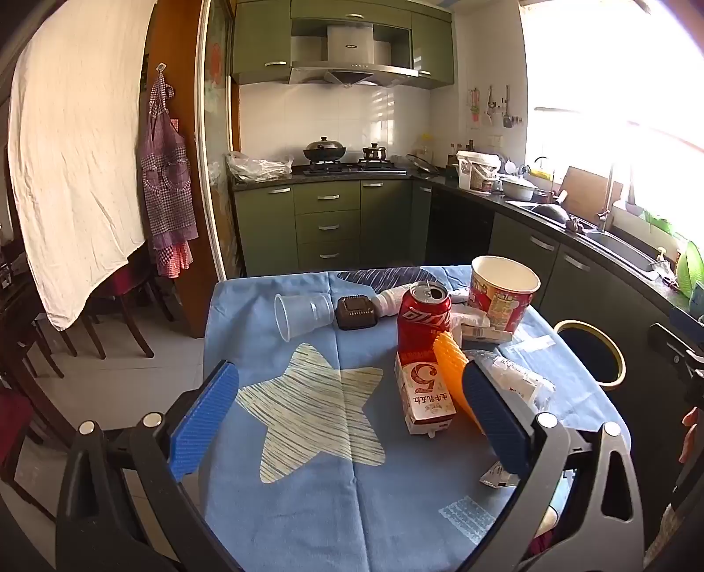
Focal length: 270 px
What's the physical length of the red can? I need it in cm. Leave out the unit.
10.8
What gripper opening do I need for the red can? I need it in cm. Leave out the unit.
7.0
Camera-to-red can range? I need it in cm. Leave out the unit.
33.5
